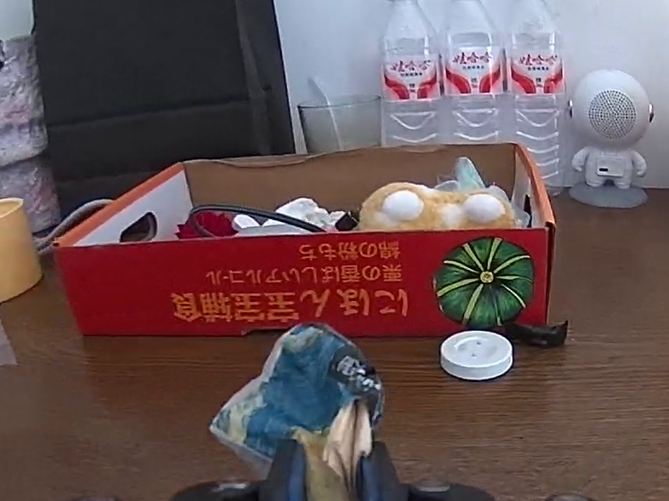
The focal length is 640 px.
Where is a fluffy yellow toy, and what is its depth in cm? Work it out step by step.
Location: (402, 206)
Opposite edges: (362, 207), (511, 207)
Size in pixels = 511 - 362 = 149 px
Physical size: about 9.5 cm
Distance from the camera = focal length * physical size / size in pixels = 640 * 9.5 / 149 = 40.8 cm
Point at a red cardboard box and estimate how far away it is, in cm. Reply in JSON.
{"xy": [132, 279], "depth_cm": 40.2}
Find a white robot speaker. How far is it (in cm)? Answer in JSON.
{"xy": [609, 106], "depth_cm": 53.5}
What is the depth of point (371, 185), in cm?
57.1
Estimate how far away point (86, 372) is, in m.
0.390
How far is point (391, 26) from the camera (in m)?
0.577
